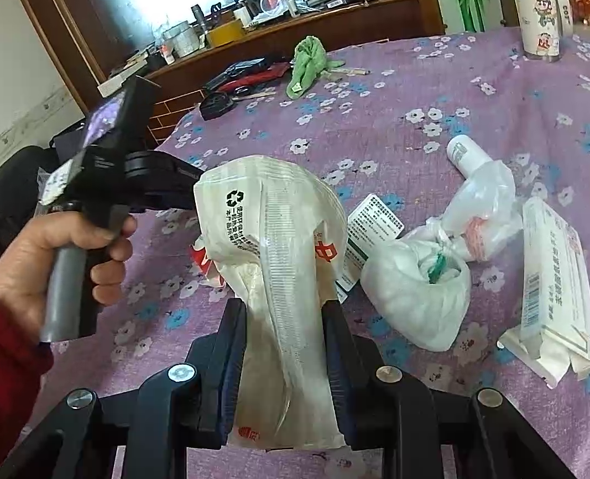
Depth reading at the white bag located at (273, 248)? -> 4.1 in
Which is farther away in this picture, the desk located at (536, 116) or the point at (152, 435)? -> The desk located at (536, 116)
Estimate how far from the lens the point at (451, 133) is. -> 13.2 in
